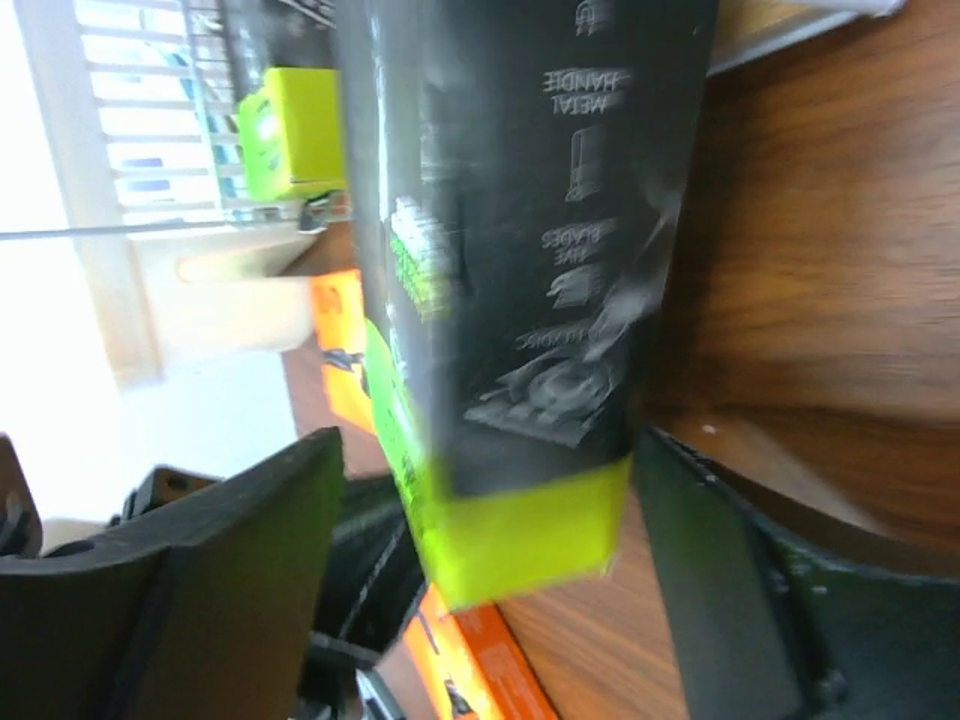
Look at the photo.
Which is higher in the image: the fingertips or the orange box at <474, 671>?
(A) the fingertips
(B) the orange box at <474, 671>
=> (A)
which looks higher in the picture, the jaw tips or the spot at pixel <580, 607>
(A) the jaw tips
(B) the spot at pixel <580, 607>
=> (A)
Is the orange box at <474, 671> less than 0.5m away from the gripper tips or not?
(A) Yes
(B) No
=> (A)
